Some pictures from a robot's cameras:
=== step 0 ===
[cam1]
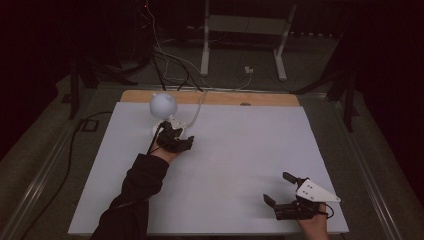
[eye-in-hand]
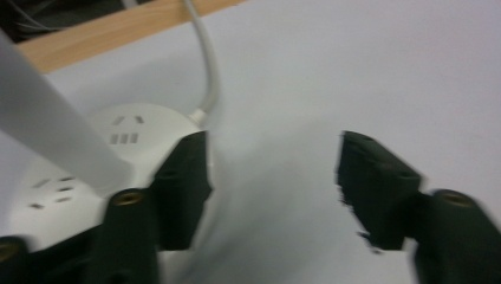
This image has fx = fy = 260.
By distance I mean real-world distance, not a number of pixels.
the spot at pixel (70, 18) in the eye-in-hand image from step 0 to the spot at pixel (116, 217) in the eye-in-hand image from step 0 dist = 169.8 cm
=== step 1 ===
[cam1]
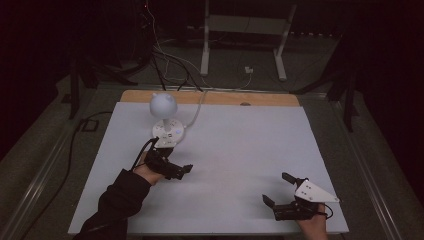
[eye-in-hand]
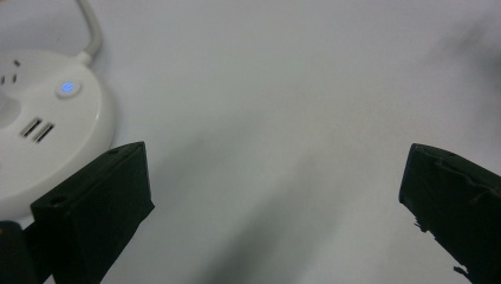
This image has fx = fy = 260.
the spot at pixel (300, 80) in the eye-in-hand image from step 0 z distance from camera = 22.3 cm
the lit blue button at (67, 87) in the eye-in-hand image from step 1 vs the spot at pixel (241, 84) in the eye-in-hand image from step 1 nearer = The lit blue button at (67, 87) in the eye-in-hand image from step 1
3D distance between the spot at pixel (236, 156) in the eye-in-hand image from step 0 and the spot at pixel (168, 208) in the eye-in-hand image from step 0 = 11.4 cm
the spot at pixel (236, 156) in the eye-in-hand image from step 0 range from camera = 18.7 cm
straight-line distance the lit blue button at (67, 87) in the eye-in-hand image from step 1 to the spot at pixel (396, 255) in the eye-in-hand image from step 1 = 24.4 cm
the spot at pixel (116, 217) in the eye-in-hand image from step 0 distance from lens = 6.2 cm
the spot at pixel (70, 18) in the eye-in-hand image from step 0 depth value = 133.0 cm
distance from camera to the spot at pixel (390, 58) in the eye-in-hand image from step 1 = 26.8 cm
